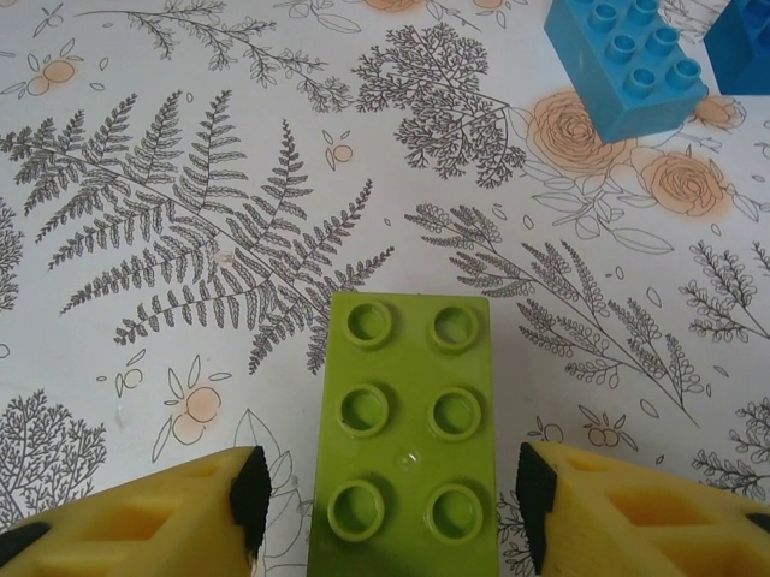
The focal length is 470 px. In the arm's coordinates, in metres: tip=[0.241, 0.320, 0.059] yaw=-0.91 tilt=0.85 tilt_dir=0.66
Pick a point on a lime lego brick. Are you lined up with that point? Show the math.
Lime lego brick: at (404, 474)
Where the gripper would land if it went straight down: (394, 467)
Offset right in the picture ~ 0.002 m
Offset up in the picture ~ -0.003 m
Picture right, in the arm's axes = (cos(yaw), sin(yaw)) = (cos(-0.91), sin(-0.91)) = (0.614, -0.790)
Picture up, in the arm's axes = (-sin(yaw), cos(yaw)) = (0.790, 0.614)
Move = offset right * picture right + offset up * picture up = 0.002 * (0.614, -0.790) + (-0.003) * (0.790, 0.614) = (-0.001, -0.003) m
New position = tip + move = (0.241, 0.320) + (-0.001, -0.003) = (0.240, 0.317) m
Length of the move = sqrt((-0.001)**2 + (-0.003)**2) = 0.003 m
Lined up (within 0.02 m)? 0.003 < 0.02, so yes
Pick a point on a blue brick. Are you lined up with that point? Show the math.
Blue brick: at (632, 75)
Where the gripper would land if it went straight down: (394, 467)
Offset right in the picture ~ 0.084 m
Offset up in the picture ~ 0.122 m
Picture right, in the arm's axes = (cos(yaw), sin(yaw)) = (cos(-0.91), sin(-0.91)) = (0.614, -0.790)
Picture up, in the arm's axes = (-sin(yaw), cos(yaw)) = (0.790, 0.614)
Move = offset right * picture right + offset up * picture up = 0.084 * (0.614, -0.790) + 0.122 * (0.790, 0.614) = (0.148, 0.009) m
New position = tip + move = (0.241, 0.320) + (0.148, 0.009) = (0.389, 0.329) m
Length of the move = sqrt(0.148**2 + 0.009**2) = 0.148 m
Lined up (within 0.02 m)? 0.148 >= 0.02, so no
